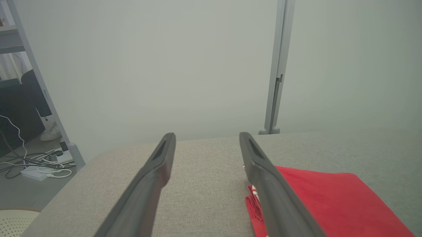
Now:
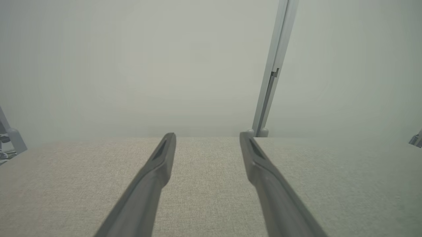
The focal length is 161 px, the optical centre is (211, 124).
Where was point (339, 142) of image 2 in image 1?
[336, 132]
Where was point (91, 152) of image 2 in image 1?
[146, 152]
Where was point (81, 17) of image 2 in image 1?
[123, 55]
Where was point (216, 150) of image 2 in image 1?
[233, 145]
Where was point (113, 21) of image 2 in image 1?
[146, 54]
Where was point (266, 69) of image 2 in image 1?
[271, 75]
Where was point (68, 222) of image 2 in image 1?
hidden
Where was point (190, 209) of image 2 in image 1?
[218, 180]
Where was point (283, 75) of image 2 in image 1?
[287, 78]
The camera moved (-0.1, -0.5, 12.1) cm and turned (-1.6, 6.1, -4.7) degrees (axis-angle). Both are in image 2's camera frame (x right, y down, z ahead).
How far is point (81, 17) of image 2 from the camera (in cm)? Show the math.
Same point in image 1: (123, 55)
Lens distortion: too large to triangulate
Estimated depth ≈ 44.8 cm
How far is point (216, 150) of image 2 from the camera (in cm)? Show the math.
Same point in image 1: (233, 145)
Lens distortion: small
With the camera's turn undone = (233, 145) rotated by (1.6, -6.1, 4.7) degrees = (214, 141)
Disparity in y = 141 − 150 = -9 px, too small to triangulate
Estimated depth ≈ 32.7 cm
